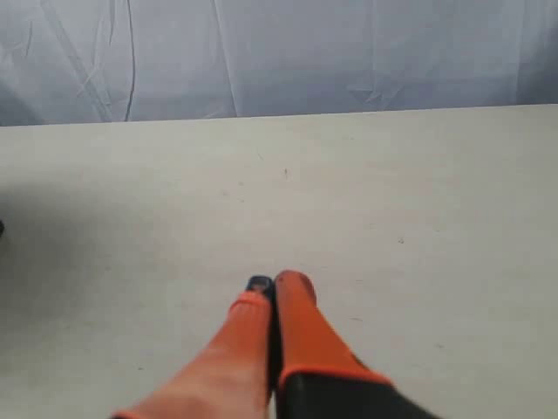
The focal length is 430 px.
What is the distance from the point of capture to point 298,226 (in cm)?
43.7

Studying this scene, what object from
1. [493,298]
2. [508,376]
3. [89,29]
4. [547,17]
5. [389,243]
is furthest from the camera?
[89,29]

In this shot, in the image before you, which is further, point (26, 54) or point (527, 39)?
point (26, 54)

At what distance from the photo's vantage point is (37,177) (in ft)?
1.945

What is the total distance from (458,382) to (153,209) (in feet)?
1.153

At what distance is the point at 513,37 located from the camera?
0.641m

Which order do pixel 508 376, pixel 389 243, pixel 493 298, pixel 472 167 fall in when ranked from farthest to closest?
pixel 472 167
pixel 389 243
pixel 493 298
pixel 508 376

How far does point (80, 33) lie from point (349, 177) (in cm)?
56.4

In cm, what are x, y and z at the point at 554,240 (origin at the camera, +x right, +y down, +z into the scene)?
(24.2, 4.3, 38.1)

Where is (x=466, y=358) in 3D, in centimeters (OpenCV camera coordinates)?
(12.9, 11.3, 29.6)

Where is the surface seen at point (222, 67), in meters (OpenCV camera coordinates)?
(-0.095, -0.215, 0.746)

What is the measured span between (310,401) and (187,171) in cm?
51.6

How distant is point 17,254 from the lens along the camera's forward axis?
0.450 m

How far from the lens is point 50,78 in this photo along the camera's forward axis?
0.821 m

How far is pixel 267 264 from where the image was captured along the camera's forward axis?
396mm

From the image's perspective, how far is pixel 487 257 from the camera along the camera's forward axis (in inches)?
14.65

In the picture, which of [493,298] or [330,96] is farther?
[330,96]

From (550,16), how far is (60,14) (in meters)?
0.775

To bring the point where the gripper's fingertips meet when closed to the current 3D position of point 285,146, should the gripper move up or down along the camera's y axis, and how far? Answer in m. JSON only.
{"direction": "up", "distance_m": 0.095}

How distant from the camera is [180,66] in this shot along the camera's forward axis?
762 mm

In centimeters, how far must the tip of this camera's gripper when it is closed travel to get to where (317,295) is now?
24.5

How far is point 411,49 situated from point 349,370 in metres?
0.679

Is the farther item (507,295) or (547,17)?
(547,17)

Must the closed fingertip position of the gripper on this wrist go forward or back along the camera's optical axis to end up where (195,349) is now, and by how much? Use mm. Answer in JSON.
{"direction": "forward", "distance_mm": 205}

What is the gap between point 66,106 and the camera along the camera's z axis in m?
0.850

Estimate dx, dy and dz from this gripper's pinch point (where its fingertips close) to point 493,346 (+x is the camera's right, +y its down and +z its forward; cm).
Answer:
(15.0, 7.5, 18.1)

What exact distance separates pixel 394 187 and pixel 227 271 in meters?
0.210
